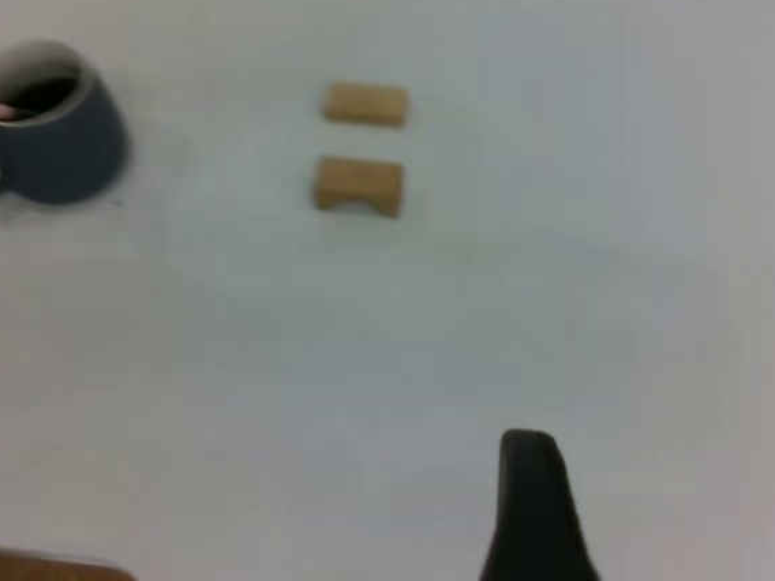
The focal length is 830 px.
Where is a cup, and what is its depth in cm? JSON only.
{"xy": [51, 138], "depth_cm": 53.9}
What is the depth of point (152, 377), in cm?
52.0
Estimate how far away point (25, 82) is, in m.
0.579
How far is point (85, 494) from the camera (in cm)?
48.0
